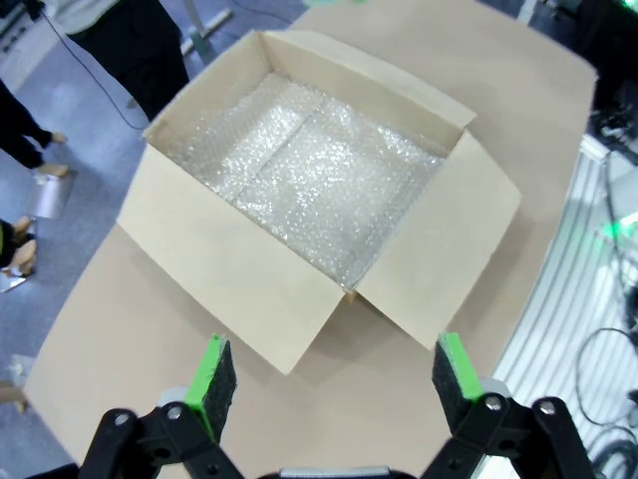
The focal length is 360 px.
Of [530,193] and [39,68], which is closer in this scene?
[530,193]

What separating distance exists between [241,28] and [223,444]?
2.126 m

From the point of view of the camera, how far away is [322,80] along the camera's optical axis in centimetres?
52.8

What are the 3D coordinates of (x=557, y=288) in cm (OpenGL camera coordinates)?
(46.4, -8.5, -59.2)

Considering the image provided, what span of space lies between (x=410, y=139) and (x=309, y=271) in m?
0.263

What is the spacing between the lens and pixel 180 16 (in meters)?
1.928

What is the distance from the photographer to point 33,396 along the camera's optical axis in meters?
0.460

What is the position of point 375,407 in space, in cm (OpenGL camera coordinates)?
(7.3, -20.9, -43.0)

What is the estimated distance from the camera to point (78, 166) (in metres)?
1.678

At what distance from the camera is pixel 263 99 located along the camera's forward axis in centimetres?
56.3

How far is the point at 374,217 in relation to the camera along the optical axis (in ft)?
1.603

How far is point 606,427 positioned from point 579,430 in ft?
0.265

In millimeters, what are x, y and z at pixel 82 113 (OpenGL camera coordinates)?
(-1473, 820, -1808)

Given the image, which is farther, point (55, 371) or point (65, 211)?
point (65, 211)

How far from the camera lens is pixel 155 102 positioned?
3.238 feet

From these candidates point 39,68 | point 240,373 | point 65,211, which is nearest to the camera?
point 240,373

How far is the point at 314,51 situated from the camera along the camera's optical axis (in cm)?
48.6

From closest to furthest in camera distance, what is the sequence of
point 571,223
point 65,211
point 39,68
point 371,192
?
point 371,192
point 571,223
point 65,211
point 39,68

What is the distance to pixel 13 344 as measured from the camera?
140.0 centimetres

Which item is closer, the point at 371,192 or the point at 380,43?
the point at 371,192

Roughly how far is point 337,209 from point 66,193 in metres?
1.814

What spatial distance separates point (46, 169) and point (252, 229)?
6.301 ft

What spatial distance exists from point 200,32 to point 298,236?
75.65 inches
